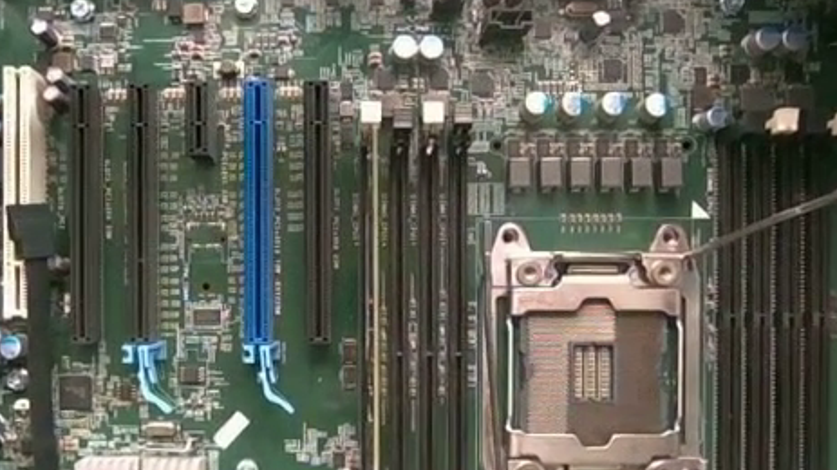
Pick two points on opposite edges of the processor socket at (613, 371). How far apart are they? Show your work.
True size ≈ 7.7 cm
Edge pixels: (481, 371), (700, 371)
Size in the image = 700 - 481 = 219 px
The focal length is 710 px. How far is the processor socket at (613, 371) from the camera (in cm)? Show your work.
Depth = focal length × true size / size in the image = 710 × 7.7 / 219 = 25.0 cm
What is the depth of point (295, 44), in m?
0.25
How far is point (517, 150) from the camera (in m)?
0.25
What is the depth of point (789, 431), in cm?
24.5
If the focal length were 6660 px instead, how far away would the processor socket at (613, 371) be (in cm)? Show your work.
Depth = focal length × true size / size in the image = 6660 × 7.7 / 219 = 234.2 cm
